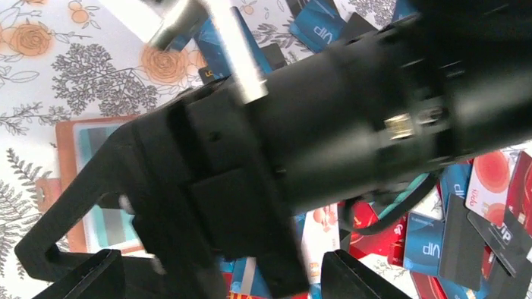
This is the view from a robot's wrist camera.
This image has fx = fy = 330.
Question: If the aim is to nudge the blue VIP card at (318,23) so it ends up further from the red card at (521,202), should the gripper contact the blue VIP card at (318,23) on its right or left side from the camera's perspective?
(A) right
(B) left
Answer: A

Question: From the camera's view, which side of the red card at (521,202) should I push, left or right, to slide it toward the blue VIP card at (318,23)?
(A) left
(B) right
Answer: B

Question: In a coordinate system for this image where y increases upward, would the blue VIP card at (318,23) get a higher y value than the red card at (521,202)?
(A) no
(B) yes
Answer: B

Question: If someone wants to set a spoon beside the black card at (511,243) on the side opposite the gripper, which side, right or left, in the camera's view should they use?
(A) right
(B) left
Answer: A

